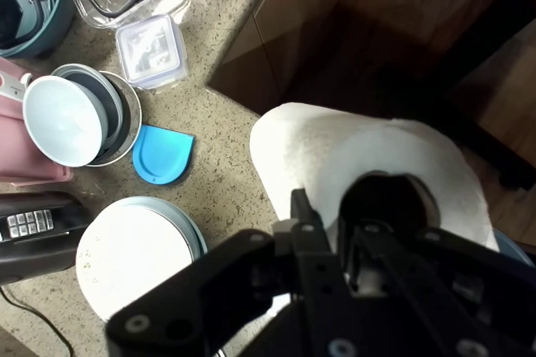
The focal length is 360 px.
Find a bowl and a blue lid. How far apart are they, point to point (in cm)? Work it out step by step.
Bowl: pixel (61, 118), depth ≈ 62.9 cm
Blue lid: pixel (163, 147), depth ≈ 67.2 cm
Difference in the image plane ≈ 17.1 cm
Depth difference = 67.2 - 62.9 = 4.3 cm
Total distance = √(difference in the image plane² + depth difference²) = √(17.1² + 4.3²) = 17.6 cm
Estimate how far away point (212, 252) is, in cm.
11.2
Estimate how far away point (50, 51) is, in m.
0.699
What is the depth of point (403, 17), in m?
1.425
